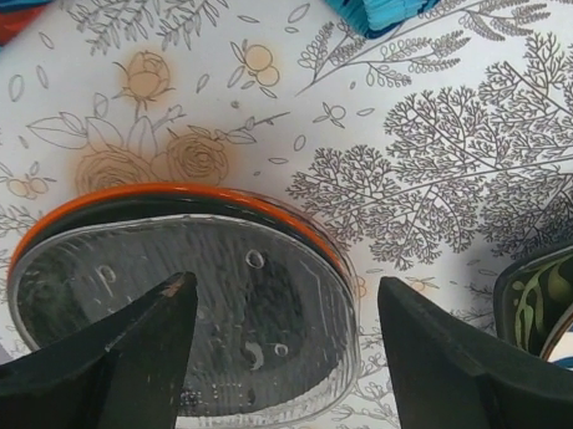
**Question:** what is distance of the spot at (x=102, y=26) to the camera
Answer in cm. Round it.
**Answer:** 18 cm

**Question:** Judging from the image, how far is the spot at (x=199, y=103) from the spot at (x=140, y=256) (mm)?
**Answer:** 67 mm

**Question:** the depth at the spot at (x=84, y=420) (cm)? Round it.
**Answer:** 7 cm

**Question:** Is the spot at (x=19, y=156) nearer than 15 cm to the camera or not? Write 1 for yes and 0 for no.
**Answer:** 0

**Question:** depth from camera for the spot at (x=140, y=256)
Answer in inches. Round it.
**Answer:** 8 in

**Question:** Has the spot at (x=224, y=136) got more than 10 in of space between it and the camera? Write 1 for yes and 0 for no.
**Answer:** 0

